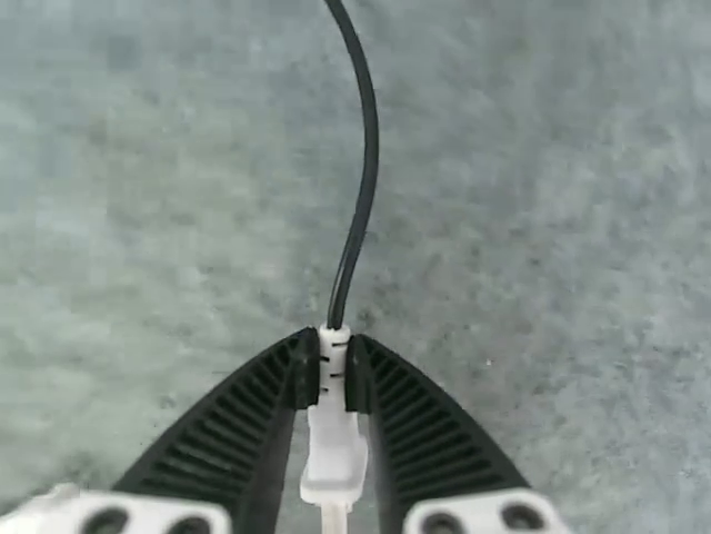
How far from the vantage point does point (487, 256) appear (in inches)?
5.82

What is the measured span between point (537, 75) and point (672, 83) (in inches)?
1.56

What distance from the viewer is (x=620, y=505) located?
0.166 meters

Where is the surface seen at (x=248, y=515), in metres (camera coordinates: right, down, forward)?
(-0.018, 0.038, 0.076)

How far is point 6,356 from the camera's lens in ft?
0.474

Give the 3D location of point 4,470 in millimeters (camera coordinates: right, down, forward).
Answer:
(-110, 61, 151)

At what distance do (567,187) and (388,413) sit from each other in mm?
87

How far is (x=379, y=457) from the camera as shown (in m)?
0.094

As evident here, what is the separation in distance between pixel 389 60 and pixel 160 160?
0.068 meters

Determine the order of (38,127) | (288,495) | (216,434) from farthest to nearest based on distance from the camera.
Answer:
(288,495) → (38,127) → (216,434)

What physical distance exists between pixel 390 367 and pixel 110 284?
0.085 m

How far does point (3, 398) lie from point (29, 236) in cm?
5.0

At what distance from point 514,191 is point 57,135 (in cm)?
12.7

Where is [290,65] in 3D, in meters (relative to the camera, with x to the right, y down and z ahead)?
(-0.021, -0.055, 0.136)

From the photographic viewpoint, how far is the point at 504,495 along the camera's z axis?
78 millimetres

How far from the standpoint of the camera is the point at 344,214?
0.469ft

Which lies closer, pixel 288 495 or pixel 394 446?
pixel 394 446

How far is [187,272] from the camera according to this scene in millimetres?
143

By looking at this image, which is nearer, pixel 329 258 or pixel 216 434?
pixel 216 434

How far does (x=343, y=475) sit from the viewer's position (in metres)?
0.130

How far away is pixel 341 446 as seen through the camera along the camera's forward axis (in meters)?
0.129

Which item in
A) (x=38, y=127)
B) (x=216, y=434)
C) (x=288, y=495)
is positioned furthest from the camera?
(x=288, y=495)
